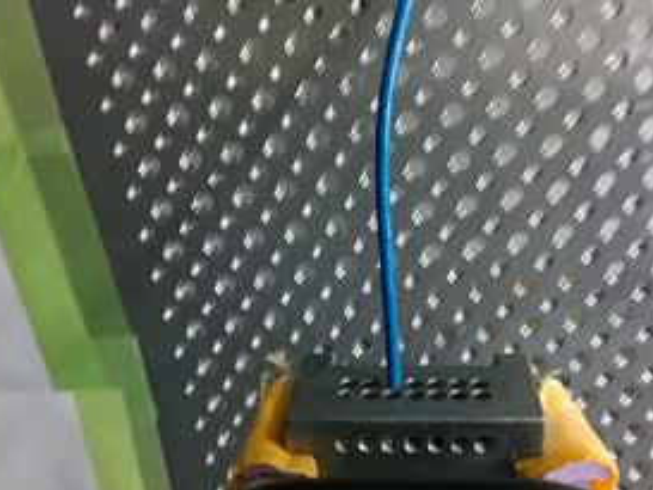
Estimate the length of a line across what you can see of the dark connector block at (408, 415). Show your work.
Physical span ≈ 4.1 cm
Opposite edges: (286, 413), (541, 419)
Span in the image = √((541 − 286)² + (419 − 413)²) = 255 px
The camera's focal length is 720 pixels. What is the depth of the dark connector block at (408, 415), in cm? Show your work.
Distance = focal length × physical span ÷ span in the image = 720 × 4.1 ÷ 255 = 11.6 cm
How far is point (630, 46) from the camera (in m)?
0.291
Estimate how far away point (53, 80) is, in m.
0.322
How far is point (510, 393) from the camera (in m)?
0.120
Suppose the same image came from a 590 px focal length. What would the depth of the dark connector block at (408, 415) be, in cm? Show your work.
Distance = focal length × physical span ÷ span in the image = 590 × 4.1 ÷ 255 = 9.5 cm
